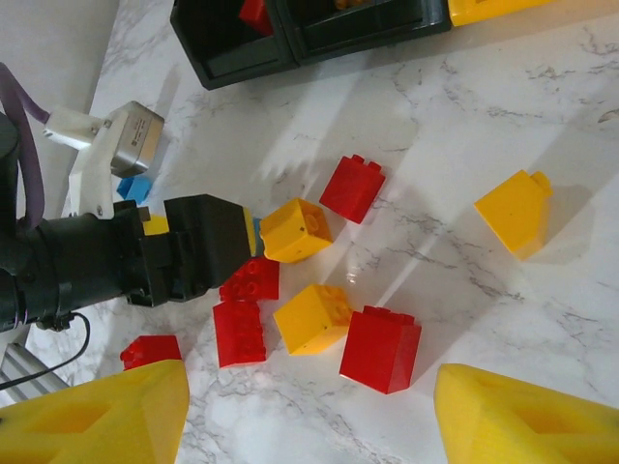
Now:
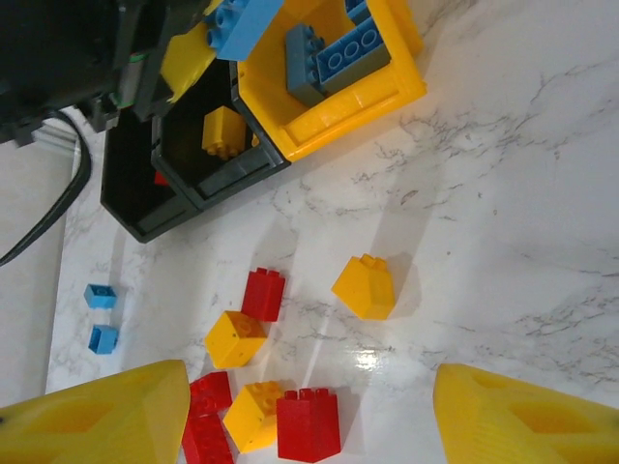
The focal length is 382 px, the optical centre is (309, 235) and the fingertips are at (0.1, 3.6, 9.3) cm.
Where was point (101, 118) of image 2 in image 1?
out of view
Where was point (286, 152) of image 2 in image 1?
[453, 8]
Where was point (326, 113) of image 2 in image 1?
out of view
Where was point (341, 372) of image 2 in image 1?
[436, 304]
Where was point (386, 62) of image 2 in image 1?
out of view
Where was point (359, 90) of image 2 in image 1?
out of view
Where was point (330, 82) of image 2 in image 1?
out of view
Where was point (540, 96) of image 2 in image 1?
out of view
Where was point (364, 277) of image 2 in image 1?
[533, 199]
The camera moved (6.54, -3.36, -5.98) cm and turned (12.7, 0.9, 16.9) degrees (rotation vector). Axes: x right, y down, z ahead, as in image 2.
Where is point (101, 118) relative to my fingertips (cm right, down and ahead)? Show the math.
Same point in image 1: out of view, so can't triangulate
Depth by eye ≈ 17.5 cm
Right of the camera = (x - centre x) * depth / focal length = (101 - 309) * 17.5 / 382 = -9.5 cm
Down from the camera = (y - centre y) * depth / focal length = (118 - 235) * 17.5 / 382 = -5.4 cm
Offset = (right, down, depth) - fingertips = (-9.5, -5.4, 17.5) - (0.1, 3.6, 9.3) = (-9.6, -9.0, 8.2) cm
Would the fingertips close on that exact spot? no
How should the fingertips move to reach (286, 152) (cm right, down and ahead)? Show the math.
Same point in image 1: (453, 8)
Lens distortion: small
Corrected for the turn = (453, 8) rotated by (-12.7, -0.9, -16.9) degrees = (379, 84)
Disparity in x = 379 - 286 = 93 px
Pixels from centre = 379 - 309 = 70 px
Depth = (focal length * move right - pixels from centre * move ahead) / disparity = (382 * 6.54 - 70 * (-5.98)) / 93 = (2498.28 - (-418.6)) / 93 = 2916.88 / 93 = 31.4 cm
Right of the camera = (x - centre x) * depth / focal length = (286 - 309) * 31.4 / 382 = -1.9 cm
Down from the camera = (y - centre y) * depth / focal length = (152 - 235) * 31.4 / 382 = -6.8 cm
Offset = (right, down, depth) - fingertips = (-1.9, -6.8, 31.4) - (0.1, 3.6, 9.3) = (-2.0, -10.4, 22.1) cm
Would the fingertips close on that exact spot? no
